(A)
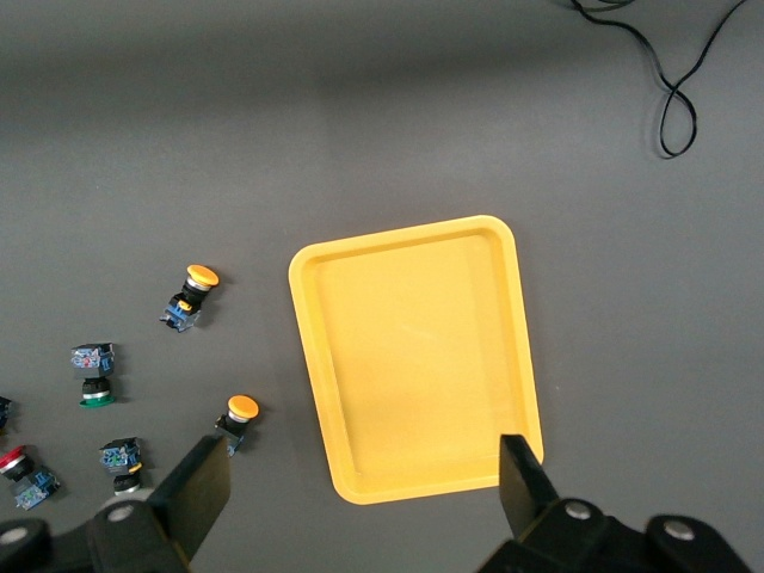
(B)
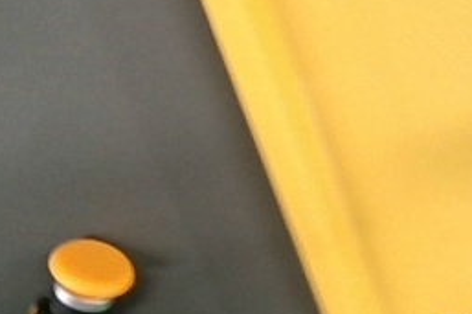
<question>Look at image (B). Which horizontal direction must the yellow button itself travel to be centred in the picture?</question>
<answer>right</answer>
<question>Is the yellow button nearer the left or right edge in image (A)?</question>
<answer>left</answer>
